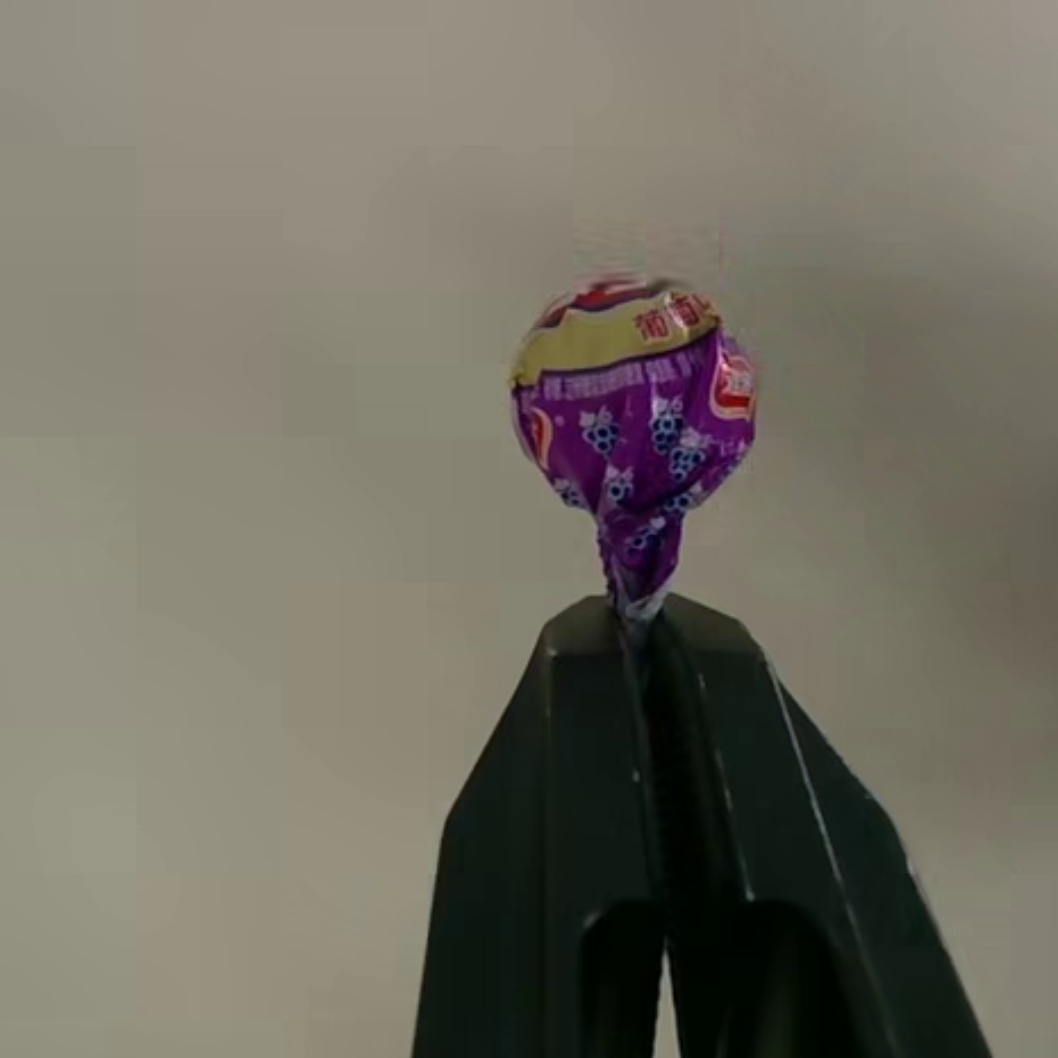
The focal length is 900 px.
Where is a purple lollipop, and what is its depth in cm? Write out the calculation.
Position in the image: (635, 415)
Edge pixels: (554, 488), (751, 370)
Span in pixels = √((751 − 554)² + (488 − 370)²) = 230 px
Actual span ≈ 2.3 cm
Distance = focal length × actual span / span in pixels = 900 × 2.3 / 230 = 9.0 cm
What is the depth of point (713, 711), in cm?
7.2
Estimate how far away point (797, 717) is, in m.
0.073
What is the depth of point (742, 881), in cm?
5.9
